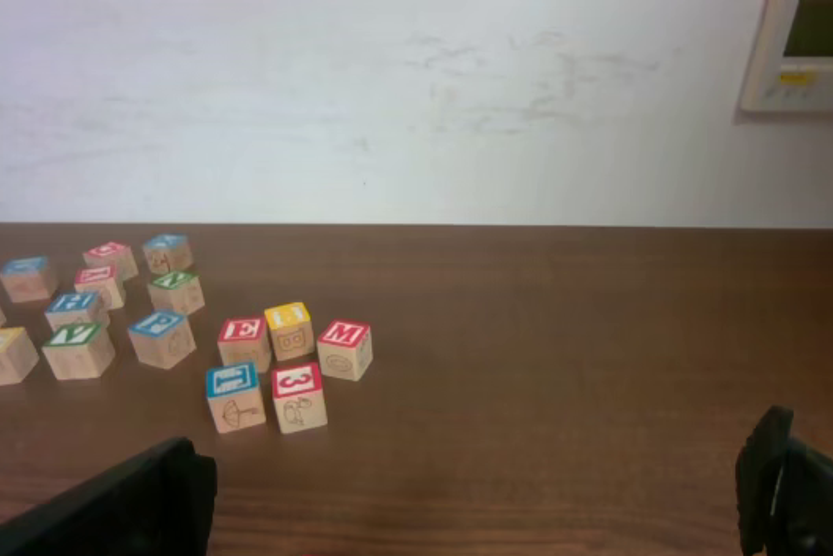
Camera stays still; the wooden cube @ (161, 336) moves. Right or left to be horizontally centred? right
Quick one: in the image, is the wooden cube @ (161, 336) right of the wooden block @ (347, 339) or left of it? left
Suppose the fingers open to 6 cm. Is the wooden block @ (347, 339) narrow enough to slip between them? yes
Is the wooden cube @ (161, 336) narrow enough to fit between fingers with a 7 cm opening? yes
